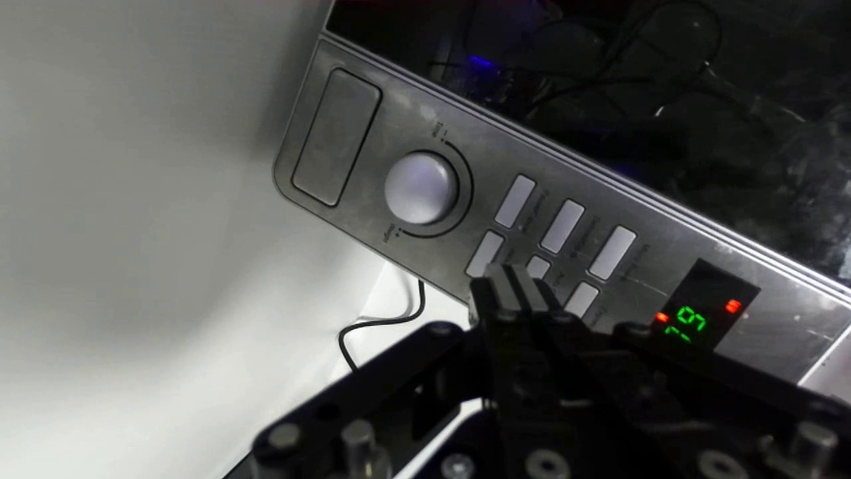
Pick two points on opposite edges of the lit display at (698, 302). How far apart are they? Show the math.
Actual span: about 2.4 cm
Edge pixels: (677, 287), (730, 327)
Apparent span = sqrt((730 - 677)^2 + (327 - 287)^2) = 66 px
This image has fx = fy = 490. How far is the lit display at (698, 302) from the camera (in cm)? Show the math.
Distance from the camera = focal length * actual span / apparent span = 490 * 2.4 / 66 = 17.8 cm
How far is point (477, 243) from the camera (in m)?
0.213
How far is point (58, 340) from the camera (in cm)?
19.8
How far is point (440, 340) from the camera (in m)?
0.116
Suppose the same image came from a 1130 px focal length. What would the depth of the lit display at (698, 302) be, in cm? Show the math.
Distance from the camera = focal length * actual span / apparent span = 1130 * 2.4 / 66 = 41.1 cm
